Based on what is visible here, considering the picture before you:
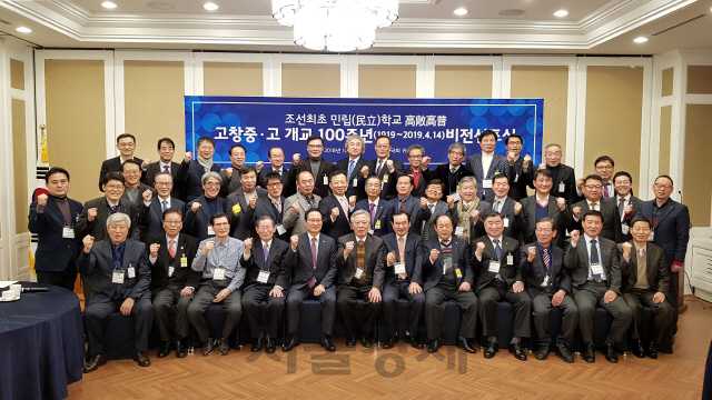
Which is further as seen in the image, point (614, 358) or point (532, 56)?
point (532, 56)

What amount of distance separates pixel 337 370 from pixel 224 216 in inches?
69.1

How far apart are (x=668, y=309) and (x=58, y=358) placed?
16.1 feet

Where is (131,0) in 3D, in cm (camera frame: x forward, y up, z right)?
(575, 232, -260)

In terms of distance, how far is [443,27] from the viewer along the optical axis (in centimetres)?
655

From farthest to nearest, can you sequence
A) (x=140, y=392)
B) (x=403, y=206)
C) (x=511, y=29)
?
(x=511, y=29), (x=403, y=206), (x=140, y=392)

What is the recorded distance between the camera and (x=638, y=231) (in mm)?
4664

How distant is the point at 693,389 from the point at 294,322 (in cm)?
331

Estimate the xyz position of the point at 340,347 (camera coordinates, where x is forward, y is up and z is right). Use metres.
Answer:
(4.69, -1.40, -0.14)

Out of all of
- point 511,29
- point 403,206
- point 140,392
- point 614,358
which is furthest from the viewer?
point 511,29

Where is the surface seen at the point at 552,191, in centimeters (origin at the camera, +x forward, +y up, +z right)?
(570, 10, 226)

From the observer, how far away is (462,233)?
5.09 m

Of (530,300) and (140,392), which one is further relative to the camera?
(530,300)

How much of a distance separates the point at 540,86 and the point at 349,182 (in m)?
3.48

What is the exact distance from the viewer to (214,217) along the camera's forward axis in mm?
4676

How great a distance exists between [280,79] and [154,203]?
116 inches

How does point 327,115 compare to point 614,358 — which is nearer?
point 614,358

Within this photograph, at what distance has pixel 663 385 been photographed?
3967 millimetres

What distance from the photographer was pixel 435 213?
515cm

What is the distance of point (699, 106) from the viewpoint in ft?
22.3

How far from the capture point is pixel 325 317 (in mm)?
4613

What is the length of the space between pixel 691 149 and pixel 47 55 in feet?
29.4

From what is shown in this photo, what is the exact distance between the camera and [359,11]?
3711mm
